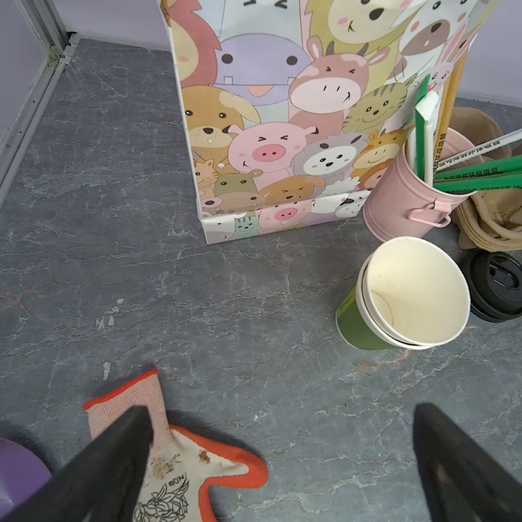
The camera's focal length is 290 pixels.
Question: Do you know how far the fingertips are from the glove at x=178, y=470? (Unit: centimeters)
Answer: 22.4

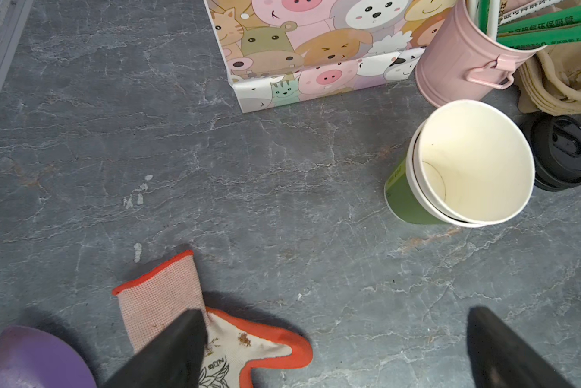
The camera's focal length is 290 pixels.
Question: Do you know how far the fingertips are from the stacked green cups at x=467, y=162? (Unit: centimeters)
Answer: 22.7

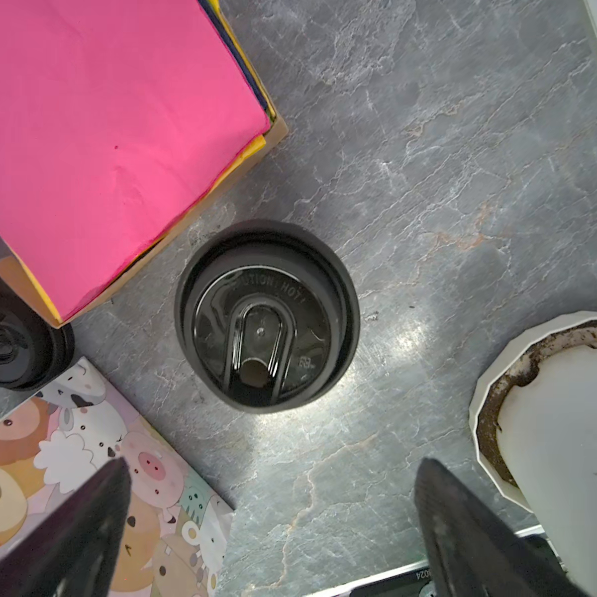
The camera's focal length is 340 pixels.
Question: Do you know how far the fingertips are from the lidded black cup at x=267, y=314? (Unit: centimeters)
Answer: 6.4

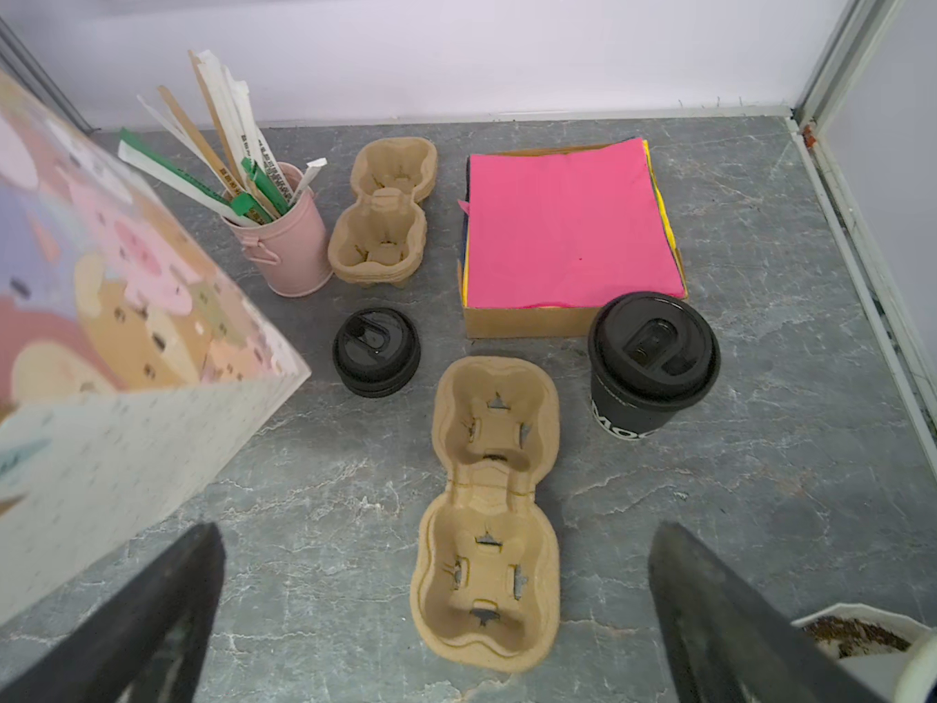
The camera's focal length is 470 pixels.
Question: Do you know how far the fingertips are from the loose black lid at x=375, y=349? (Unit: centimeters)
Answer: 37.9

